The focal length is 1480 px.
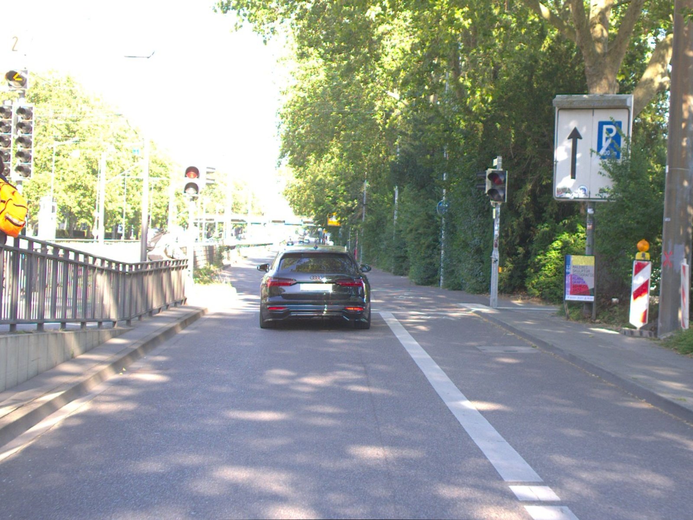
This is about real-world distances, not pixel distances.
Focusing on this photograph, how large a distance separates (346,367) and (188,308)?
37.4ft

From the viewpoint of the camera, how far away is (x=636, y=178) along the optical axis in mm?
27770

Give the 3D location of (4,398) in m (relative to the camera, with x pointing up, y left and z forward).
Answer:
(-1.20, 2.98, 12.94)

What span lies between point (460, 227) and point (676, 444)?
40.4m

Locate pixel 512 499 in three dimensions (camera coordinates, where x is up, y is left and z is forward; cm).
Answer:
(-148, -103, 924)

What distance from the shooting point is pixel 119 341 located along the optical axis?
1967cm

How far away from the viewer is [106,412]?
13.8 meters

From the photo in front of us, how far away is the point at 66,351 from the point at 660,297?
12.2 metres

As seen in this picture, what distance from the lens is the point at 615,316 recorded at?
28903mm

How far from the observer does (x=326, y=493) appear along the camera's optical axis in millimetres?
9387

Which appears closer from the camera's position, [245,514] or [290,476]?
[245,514]

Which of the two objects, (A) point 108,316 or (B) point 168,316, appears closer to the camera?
(A) point 108,316

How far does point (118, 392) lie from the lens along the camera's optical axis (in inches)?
617

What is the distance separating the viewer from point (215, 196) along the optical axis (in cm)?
3481

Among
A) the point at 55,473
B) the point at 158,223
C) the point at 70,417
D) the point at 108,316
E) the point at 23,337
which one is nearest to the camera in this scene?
the point at 55,473

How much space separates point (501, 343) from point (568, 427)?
34.7ft

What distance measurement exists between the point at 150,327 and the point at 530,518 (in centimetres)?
1602

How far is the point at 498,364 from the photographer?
19553mm

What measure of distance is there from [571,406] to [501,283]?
26793mm

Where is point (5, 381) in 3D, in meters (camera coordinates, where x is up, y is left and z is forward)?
(-1.05, 2.97, 12.88)

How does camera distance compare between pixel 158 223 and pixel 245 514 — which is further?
pixel 158 223

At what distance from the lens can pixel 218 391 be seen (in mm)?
15819

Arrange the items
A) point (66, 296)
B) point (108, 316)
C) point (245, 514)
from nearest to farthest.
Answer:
point (245, 514)
point (66, 296)
point (108, 316)
